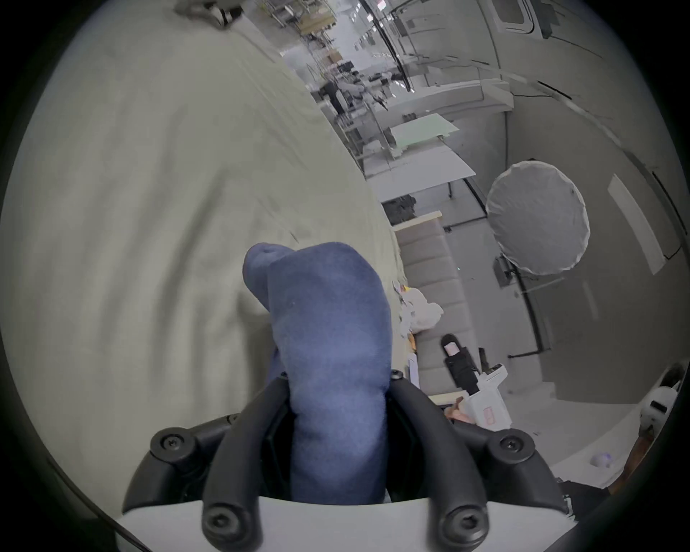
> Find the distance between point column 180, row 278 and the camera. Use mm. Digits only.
118
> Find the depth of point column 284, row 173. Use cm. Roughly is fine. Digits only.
28
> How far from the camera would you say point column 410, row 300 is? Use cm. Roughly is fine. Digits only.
104
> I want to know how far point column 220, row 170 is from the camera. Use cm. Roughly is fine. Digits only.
17
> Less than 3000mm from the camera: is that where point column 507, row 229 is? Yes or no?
Yes.
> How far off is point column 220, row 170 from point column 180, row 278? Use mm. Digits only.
123
